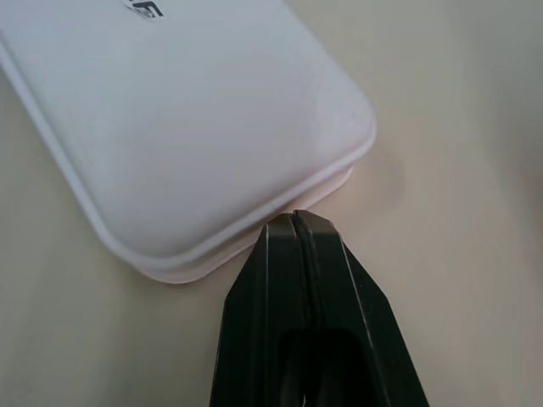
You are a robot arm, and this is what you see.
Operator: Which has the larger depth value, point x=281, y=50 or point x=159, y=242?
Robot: Point x=281, y=50
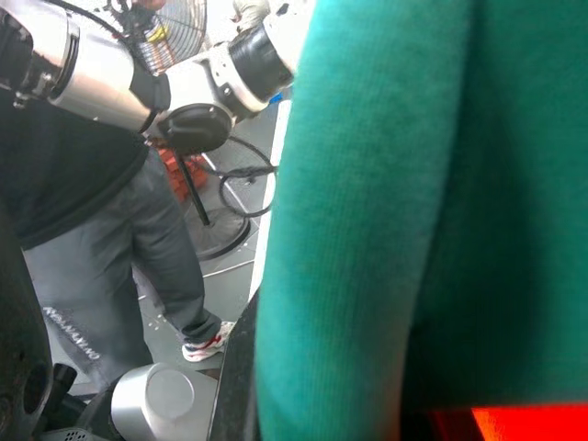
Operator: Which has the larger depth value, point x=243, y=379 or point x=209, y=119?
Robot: Point x=209, y=119
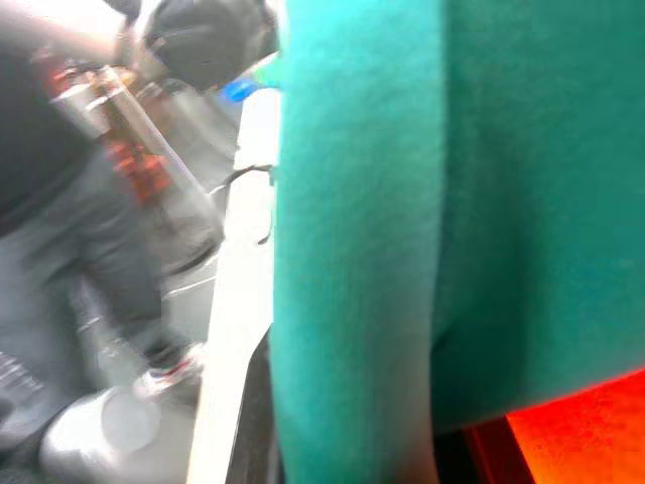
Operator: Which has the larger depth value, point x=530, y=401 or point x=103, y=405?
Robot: Point x=103, y=405
